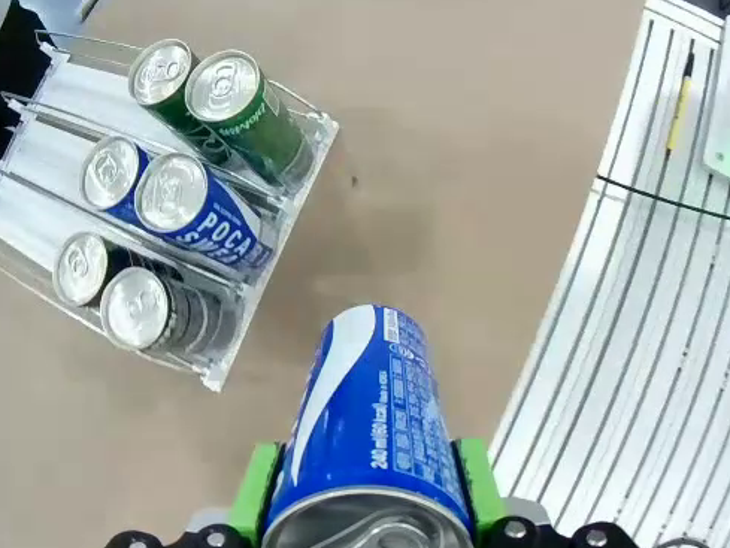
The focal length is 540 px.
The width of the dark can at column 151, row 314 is 1.9in.
